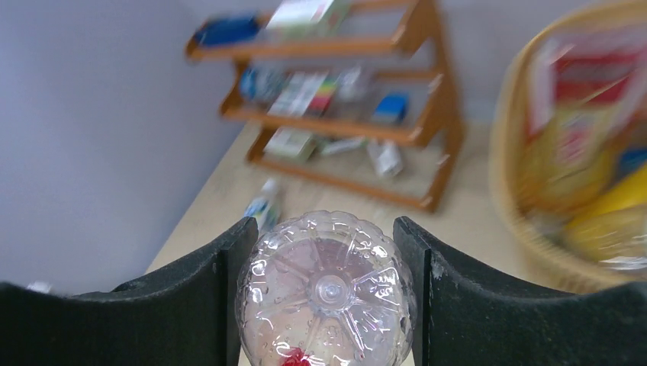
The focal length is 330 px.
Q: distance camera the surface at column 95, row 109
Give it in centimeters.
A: Estimated at 71.4 cm.
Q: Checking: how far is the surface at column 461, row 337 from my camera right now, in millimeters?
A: About 74 mm.
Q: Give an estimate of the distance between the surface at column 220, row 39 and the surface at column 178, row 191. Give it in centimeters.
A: The distance is about 46.3 cm.
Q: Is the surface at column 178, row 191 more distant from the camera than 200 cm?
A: no
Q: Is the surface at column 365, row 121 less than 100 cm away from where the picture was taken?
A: yes
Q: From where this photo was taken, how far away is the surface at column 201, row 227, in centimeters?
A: I'd say 83.2 cm.
